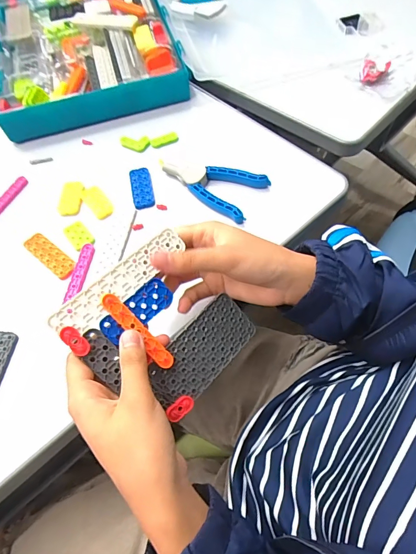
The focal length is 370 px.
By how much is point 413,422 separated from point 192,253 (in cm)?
19.6

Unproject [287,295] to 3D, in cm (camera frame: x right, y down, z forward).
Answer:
(7.1, 1.8, 32.5)

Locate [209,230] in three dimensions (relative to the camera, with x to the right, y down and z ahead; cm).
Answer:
(0.2, -3.8, 33.2)

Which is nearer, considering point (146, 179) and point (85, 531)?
point (85, 531)

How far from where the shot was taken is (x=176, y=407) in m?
0.294

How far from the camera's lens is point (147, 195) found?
0.469m

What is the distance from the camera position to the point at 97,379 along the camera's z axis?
0.280 meters

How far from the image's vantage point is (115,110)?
0.558 m

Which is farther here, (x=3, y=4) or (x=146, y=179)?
(x=3, y=4)

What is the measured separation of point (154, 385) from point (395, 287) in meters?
0.233

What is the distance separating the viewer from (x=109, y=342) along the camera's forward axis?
29.1 cm

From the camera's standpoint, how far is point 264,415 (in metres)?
0.391

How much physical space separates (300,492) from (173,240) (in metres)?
0.243

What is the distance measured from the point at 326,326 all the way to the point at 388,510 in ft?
0.598

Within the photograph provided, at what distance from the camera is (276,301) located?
330 millimetres

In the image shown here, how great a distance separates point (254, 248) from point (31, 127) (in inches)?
15.92

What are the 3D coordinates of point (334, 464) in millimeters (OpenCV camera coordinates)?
(102, 151, 272)

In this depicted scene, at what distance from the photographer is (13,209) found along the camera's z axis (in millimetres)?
487

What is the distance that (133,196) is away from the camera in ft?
1.548

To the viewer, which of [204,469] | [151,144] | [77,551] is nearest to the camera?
[77,551]

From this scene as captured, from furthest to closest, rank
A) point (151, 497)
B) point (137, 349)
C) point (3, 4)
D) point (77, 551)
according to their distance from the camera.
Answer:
point (3, 4)
point (77, 551)
point (137, 349)
point (151, 497)

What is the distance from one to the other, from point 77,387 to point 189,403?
8.8 cm
